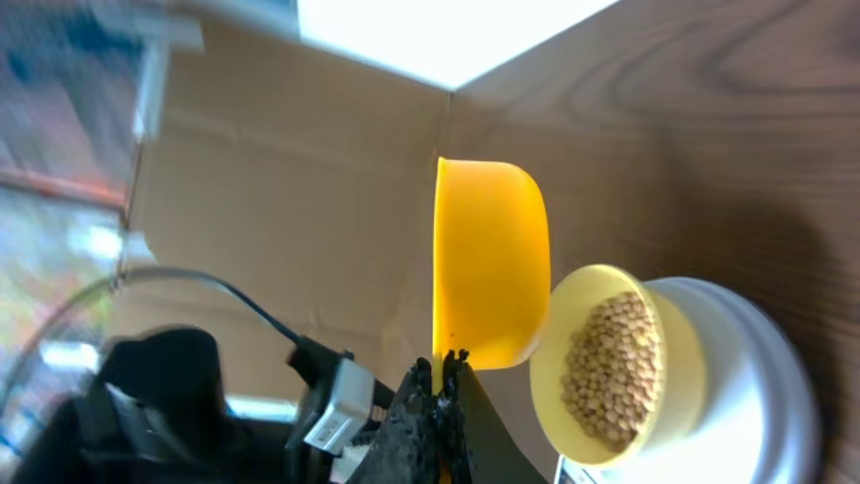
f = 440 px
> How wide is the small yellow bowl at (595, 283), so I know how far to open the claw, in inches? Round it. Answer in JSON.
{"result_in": 4}
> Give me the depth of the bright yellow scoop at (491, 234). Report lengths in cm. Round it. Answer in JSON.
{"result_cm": 11}
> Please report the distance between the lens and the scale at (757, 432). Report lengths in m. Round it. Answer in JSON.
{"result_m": 0.21}
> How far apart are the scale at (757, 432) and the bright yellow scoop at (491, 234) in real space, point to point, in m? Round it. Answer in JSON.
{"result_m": 0.20}
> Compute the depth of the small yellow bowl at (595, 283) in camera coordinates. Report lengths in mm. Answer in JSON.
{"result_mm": 287}
